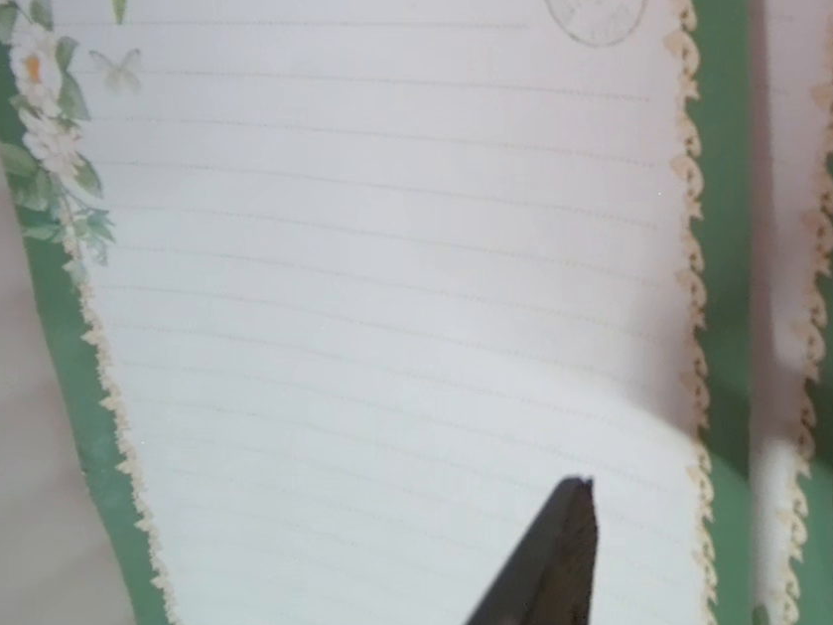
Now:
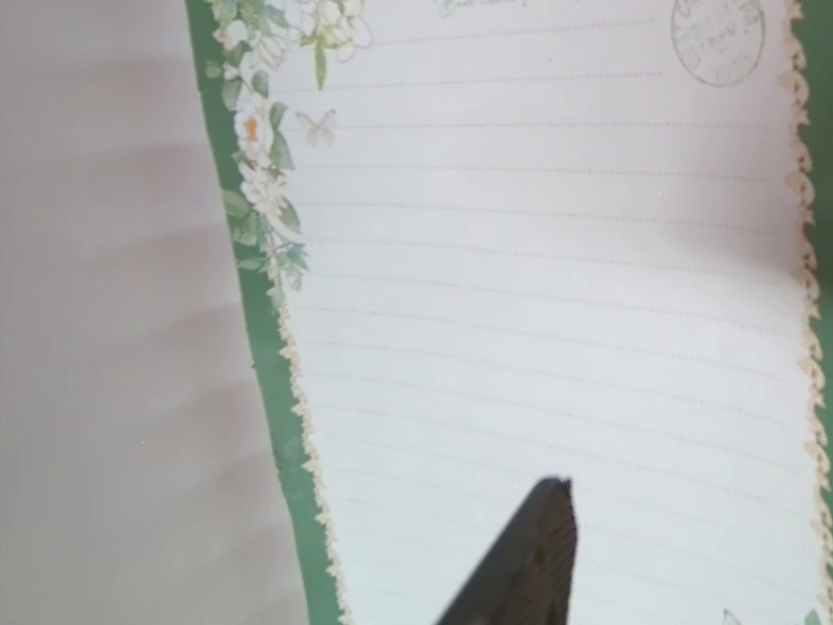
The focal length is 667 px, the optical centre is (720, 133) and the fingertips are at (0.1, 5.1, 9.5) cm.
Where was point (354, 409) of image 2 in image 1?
[178, 403]
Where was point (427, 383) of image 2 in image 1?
[261, 381]
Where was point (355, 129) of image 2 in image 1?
[165, 75]
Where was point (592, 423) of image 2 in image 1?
[455, 430]
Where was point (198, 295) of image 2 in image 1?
out of view
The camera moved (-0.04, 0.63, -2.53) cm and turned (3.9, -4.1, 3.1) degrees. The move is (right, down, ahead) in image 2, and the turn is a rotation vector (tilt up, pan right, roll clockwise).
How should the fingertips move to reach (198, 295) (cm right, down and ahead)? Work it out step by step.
In image 1: out of view, so can't triangulate
Depth by eye ≈ 18.8 cm
Right of the camera ≈ -14.7 cm
Down from the camera ≈ 4.3 cm
Offset = (right, down, depth) − fingertips = (-14.7, 4.3, 18.8) − (0.1, 5.1, 9.5) = (-14.8, -0.8, 9.3) cm
Is that point where the fingertips would close? no
